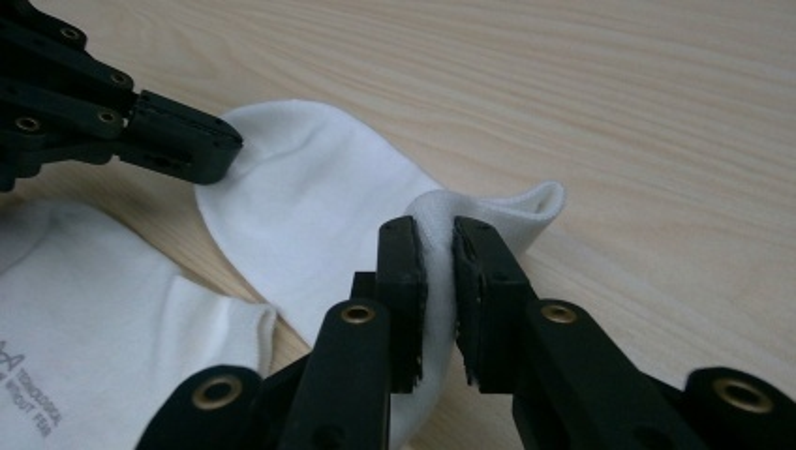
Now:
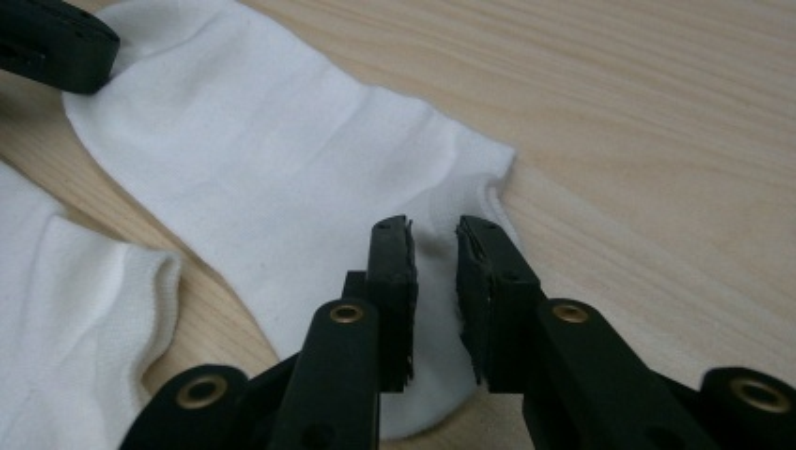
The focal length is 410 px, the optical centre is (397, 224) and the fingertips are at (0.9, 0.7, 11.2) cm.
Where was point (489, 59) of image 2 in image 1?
[520, 134]
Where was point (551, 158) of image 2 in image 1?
[578, 222]
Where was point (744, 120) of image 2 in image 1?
[750, 186]
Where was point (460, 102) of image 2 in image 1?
[498, 173]
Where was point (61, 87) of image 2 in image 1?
[193, 181]
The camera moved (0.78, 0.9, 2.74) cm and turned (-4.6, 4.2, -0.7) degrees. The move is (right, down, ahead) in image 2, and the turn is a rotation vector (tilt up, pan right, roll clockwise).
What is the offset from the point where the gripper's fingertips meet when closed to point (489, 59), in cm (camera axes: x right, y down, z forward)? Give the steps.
Match in image 1: (520, 134)
Lens distortion: small
With the camera's turn undone = (520, 134) rotated by (4.6, -4.2, 0.7) degrees = (491, 102)
Disparity in y = 102 - 59 = 43 px
Pixels from centre = 102 - 224 = -122 px
Depth = (focal length * move down - pixels from centre * move ahead) / disparity = (410 * 0.9 - (-122) * 2.74) / 43 = (369 - (-334.28)) / 43 = 703.28 / 43 = 16.4 cm
Right of the camera = (x - centre x) * depth / focal length = (489 - 397) * 16.4 / 410 = 3.7 cm
Down from the camera = (y - centre y) * depth / focal length = (59 - 224) * 16.4 / 410 = -6.6 cm
Offset = (right, down, depth) - fingertips = (3.7, -6.6, 16.4) - (0.9, 0.7, 11.2) = (2.8, -7.3, 5.2) cm
Between the fingers? no
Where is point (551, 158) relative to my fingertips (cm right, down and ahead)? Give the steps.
Match in image 1: (578, 222)
Lens distortion: small
With the camera's turn undone = (578, 222) rotated by (4.6, -4.2, 0.7) degrees = (544, 191)
Disparity in y = 191 - 158 = 33 px
Pixels from centre = 191 - 224 = -33 px
Depth = (focal length * move down - pixels from centre * move ahead) / disparity = (410 * 0.9 - (-33) * 2.74) / 33 = (369 - (-90.42)) / 33 = 459.42 / 33 = 13.9 cm
Right of the camera = (x - centre x) * depth / focal length = (551 - 397) * 13.9 / 410 = 5.2 cm
Down from the camera = (y - centre y) * depth / focal length = (158 - 224) * 13.9 / 410 = -2.2 cm
Offset = (right, down, depth) - fingertips = (5.2, -2.2, 13.9) - (0.9, 0.7, 11.2) = (4.3, -2.9, 2.7) cm
Between the fingers? no
